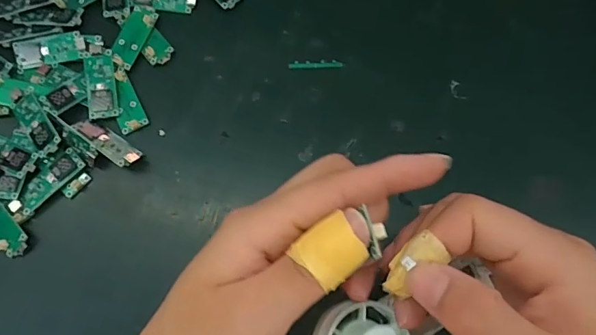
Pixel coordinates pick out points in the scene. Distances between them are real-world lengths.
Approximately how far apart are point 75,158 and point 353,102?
189 mm

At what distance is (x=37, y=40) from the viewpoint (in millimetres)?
305

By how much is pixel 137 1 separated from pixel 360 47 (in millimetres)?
166

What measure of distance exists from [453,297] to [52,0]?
1.081ft

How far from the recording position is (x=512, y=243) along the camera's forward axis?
0.152m

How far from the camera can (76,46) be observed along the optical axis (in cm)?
30.3

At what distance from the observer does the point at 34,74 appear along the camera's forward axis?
0.304 m

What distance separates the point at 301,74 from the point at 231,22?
0.065 m

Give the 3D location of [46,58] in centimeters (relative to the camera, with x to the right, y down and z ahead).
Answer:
(-17.5, -7.6, 30.5)

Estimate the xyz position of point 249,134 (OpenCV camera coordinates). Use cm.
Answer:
(-3.3, -2.3, 29.8)

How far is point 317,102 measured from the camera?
303 mm

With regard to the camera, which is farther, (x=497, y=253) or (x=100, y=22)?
(x=100, y=22)

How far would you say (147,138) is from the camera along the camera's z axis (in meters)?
0.298

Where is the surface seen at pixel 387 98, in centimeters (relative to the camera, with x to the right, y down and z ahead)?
(6.2, -4.8, 30.5)

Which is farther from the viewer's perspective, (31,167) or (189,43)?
(189,43)

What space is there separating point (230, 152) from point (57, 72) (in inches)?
5.27

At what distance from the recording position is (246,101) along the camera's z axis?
0.998 ft

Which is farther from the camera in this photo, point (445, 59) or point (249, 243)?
point (445, 59)

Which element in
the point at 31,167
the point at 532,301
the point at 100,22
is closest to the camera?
the point at 532,301

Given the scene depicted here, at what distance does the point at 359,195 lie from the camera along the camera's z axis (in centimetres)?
15.9

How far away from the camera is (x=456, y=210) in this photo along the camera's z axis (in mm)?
159

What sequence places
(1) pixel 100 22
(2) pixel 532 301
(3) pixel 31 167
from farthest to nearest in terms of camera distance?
1. (1) pixel 100 22
2. (3) pixel 31 167
3. (2) pixel 532 301

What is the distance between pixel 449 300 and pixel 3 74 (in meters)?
0.315
